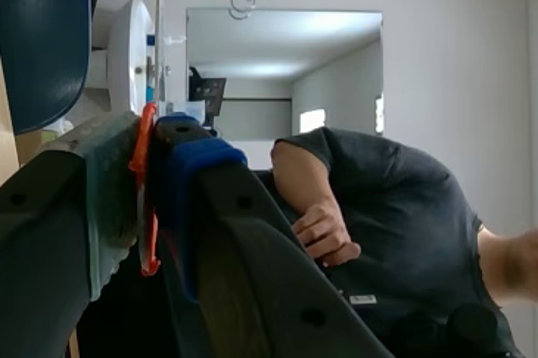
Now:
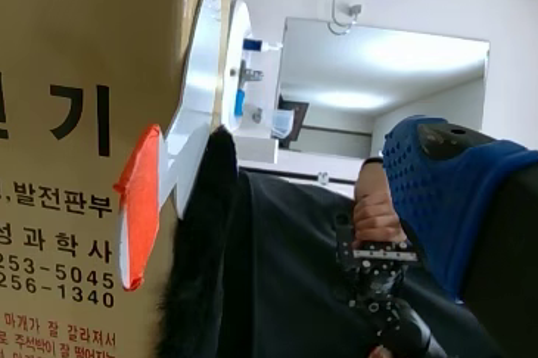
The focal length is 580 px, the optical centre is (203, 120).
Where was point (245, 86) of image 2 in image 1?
[153, 82]
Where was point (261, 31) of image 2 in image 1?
[163, 25]
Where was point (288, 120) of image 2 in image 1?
[201, 109]
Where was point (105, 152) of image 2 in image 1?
out of view
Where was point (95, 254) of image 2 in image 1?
out of view
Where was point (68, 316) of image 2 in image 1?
out of view
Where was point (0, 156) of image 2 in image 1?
out of view
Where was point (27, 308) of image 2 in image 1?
out of view
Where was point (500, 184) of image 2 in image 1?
on the gripper
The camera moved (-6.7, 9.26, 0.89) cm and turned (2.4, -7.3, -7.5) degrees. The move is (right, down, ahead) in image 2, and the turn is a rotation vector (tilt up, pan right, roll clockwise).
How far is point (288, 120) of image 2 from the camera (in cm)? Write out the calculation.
In image 1: (201, 109)
Lens distortion: small
Without the rotation = (201, 109) rotated by (-2.4, 7.3, 7.5) degrees = (275, 138)
Disparity in y = 138 − 120 = 18 px
Pixels from centre = 138 − 120 = 18 px
Depth = (focal length × move down − pixels from centre × move ahead) / disparity = (580 × 9.26 − 18 × 0.89) / 18 = (5370.8 − 16.02) / 18 = 5354.78 / 18 = 297.5 cm
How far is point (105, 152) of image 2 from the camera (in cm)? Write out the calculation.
In image 1: out of view, so can't triangulate
Estimated depth ≈ 15.3 cm
